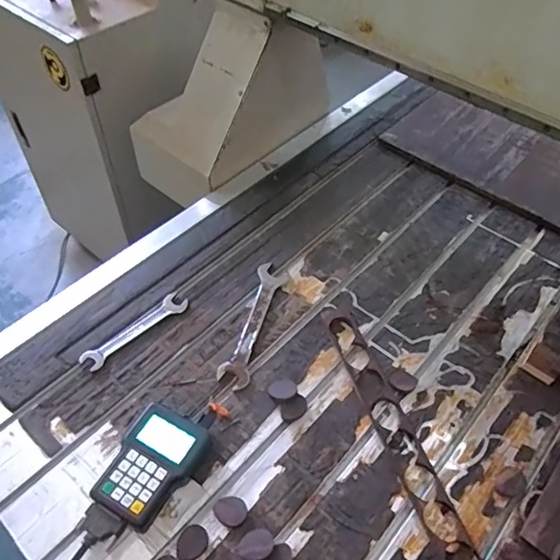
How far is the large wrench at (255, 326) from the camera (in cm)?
86.8
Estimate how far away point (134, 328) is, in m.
0.845
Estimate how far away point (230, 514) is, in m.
0.670
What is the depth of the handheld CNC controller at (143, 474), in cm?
69.8
